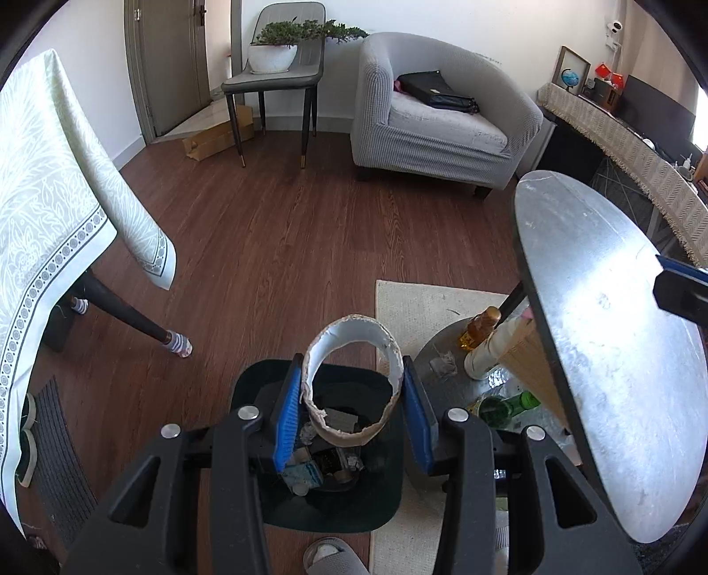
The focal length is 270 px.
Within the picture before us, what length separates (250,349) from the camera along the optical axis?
0.64 meters

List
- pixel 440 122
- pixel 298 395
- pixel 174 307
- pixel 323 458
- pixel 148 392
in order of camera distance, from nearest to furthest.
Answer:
pixel 298 395 → pixel 323 458 → pixel 148 392 → pixel 174 307 → pixel 440 122

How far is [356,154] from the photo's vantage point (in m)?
0.95

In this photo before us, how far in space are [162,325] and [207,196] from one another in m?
0.61

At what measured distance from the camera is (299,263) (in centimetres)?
80.8

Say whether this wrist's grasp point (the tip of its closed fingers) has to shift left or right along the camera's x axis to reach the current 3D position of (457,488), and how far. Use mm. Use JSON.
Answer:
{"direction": "right", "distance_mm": 26}

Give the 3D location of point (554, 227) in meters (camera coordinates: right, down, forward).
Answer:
(0.179, -0.058, 0.186)

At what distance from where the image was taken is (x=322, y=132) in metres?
1.39

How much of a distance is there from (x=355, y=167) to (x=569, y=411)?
123.9 centimetres

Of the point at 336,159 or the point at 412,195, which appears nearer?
the point at 412,195

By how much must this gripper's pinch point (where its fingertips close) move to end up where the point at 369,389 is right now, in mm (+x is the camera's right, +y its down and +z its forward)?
(28, 115, 272)

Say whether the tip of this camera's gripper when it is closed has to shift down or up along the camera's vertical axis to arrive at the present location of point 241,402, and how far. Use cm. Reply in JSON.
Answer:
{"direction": "down", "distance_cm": 11.4}

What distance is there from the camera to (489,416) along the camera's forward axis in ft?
1.15

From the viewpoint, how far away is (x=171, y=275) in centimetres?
36.7

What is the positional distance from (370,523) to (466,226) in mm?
1026

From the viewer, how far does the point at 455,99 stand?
0.85 meters

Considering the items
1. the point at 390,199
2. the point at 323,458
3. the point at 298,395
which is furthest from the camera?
the point at 390,199

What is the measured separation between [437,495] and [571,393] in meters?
0.40

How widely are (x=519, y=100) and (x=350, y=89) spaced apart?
874mm

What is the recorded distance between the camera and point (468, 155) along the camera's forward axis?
865mm

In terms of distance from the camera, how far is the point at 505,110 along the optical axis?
0.78 metres

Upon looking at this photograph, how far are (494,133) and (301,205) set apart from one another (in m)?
0.81

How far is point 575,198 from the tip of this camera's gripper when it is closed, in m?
0.34

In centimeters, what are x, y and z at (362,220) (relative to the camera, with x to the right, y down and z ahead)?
(3.9, -25.8, 94.4)

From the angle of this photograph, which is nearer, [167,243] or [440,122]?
[167,243]

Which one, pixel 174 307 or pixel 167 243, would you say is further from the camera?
pixel 174 307

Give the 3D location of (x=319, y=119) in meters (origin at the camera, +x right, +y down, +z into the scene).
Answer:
(-0.185, -0.997, 1.324)
